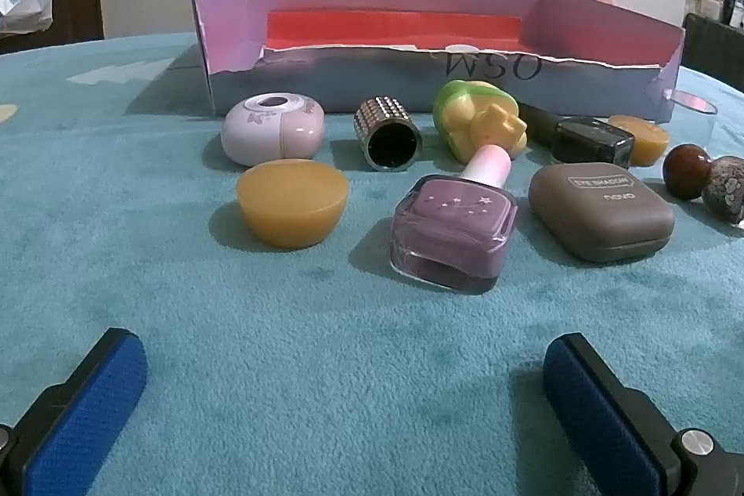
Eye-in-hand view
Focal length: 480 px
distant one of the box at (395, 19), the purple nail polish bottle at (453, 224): The box.
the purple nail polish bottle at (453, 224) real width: 34 millimeters.
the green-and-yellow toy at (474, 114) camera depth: 200 millimeters.
